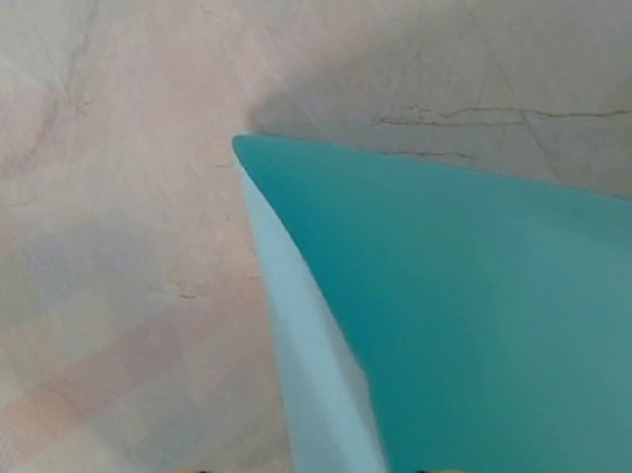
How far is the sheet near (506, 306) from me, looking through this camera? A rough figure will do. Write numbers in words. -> one hundred twenty-five millimetres
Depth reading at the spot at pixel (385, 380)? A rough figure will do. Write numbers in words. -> one hundred fifty-seven millimetres
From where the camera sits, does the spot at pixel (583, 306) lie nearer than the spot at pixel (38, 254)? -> yes
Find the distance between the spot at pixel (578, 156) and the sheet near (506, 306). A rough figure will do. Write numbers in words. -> thirty-four millimetres
